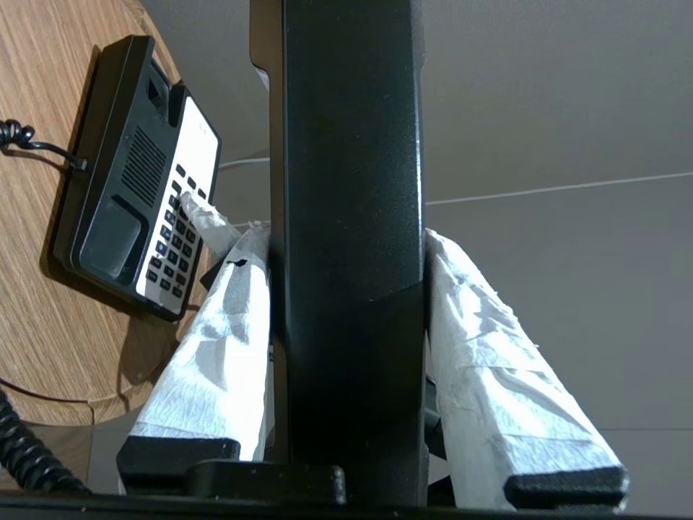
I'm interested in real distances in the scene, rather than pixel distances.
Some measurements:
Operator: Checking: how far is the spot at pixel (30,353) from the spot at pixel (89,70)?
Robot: roughly 23.9 centimetres
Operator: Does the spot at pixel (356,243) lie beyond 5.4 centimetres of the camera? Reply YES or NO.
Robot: YES
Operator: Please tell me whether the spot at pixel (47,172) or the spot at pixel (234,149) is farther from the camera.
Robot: the spot at pixel (234,149)
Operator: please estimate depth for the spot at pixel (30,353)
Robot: roughly 29.7 centimetres
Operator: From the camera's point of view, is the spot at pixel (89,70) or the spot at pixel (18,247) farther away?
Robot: the spot at pixel (89,70)
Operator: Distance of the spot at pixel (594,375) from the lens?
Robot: roughly 92.8 centimetres
